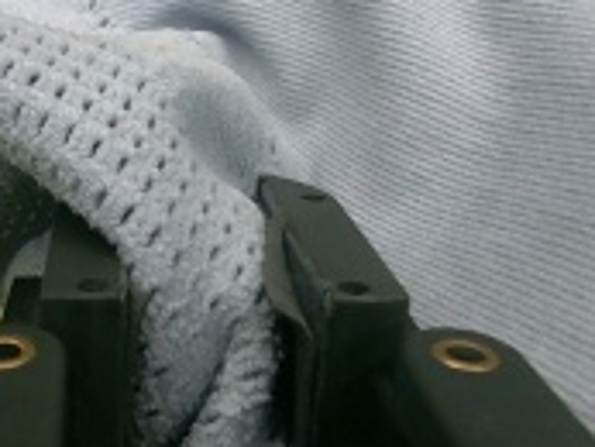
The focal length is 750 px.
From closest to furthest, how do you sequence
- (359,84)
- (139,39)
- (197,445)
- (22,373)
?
1. (22,373)
2. (197,445)
3. (139,39)
4. (359,84)

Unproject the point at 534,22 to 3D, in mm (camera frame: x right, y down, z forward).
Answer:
(36, -32, 130)

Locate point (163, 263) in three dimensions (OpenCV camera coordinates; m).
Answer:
(-0.017, 0.005, 0.091)

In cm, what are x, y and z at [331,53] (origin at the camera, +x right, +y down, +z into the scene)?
(0.5, -3.1, 14.3)

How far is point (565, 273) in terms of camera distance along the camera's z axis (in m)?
0.125

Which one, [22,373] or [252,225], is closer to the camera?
[22,373]

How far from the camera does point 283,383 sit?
94 millimetres

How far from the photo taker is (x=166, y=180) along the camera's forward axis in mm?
94

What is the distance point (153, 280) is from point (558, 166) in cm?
6.9

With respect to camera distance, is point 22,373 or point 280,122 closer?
point 22,373

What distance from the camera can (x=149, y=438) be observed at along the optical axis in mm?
89

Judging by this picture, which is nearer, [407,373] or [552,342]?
[407,373]

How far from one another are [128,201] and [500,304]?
68 millimetres

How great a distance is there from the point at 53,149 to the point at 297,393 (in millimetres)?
43

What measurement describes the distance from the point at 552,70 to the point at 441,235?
0.031 metres

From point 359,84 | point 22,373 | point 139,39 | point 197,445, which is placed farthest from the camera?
point 359,84

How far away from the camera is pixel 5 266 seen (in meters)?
0.133

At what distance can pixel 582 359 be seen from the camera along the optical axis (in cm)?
12.1

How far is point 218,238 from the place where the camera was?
9.7 cm

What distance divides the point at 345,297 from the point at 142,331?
2.5 centimetres

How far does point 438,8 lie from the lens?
0.446 feet

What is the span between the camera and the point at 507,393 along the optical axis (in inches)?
2.98
